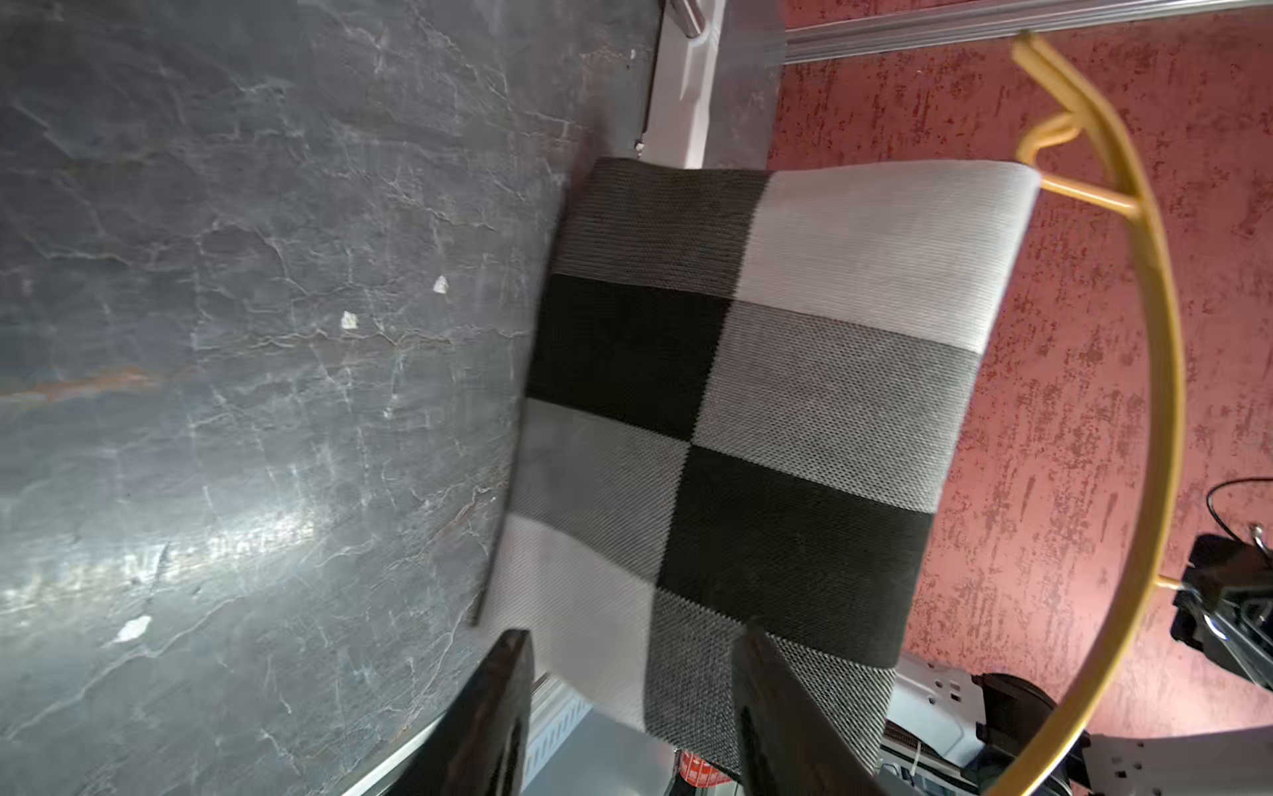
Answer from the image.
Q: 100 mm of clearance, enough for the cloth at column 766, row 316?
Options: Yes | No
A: No
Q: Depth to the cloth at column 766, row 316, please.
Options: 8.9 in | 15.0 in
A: 8.9 in
